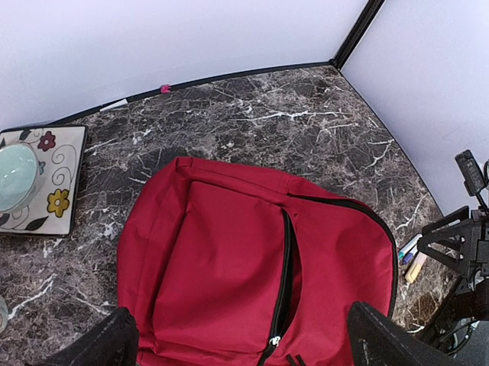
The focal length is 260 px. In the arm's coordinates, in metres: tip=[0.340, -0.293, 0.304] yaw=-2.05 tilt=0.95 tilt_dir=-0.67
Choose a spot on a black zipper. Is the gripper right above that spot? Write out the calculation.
Black zipper: at (344, 202)
Where the gripper would land: (197, 318)
Error right in the image ≈ 0.230 m
Error up in the image ≈ 0.171 m
Image right, in the arm's axes = (cos(yaw), sin(yaw)) = (cos(-2.05), sin(-2.05)) = (-0.461, -0.887)
Image up, in the arm's axes = (-sin(yaw), cos(yaw)) = (0.887, -0.461)
Move = error right × image right + error up × image up = 0.230 × (-0.461, -0.887) + 0.171 × (0.887, -0.461) = (0.046, -0.283) m
Target = tip + move = (0.340, -0.293) + (0.046, -0.283) = (0.386, -0.576) m
Distance to move = √(0.046² + (-0.283)²) = 0.287 m
Lined up (within 0.02 m)? 0.287 ≥ 0.02, so no
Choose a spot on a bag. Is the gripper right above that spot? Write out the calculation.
Bag: at (245, 262)
Where the gripper would land: (197, 318)
Error right in the image ≈ 0.061 m
Error up in the image ≈ 0.073 m
Image right, in the arm's axes = (cos(yaw), sin(yaw)) = (cos(-2.05), sin(-2.05)) = (-0.461, -0.887)
Image up, in the arm's axes = (-sin(yaw), cos(yaw)) = (0.887, -0.461)
Move = error right × image right + error up × image up = 0.061 × (-0.461, -0.887) + 0.073 × (0.887, -0.461) = (0.037, -0.088) m
Target = tip + move = (0.340, -0.293) + (0.037, -0.088) = (0.377, -0.381) m
Distance to move = √(0.037² + (-0.088)²) = 0.095 m
Lined up (within 0.02 m)? 0.095 ≥ 0.02, so no
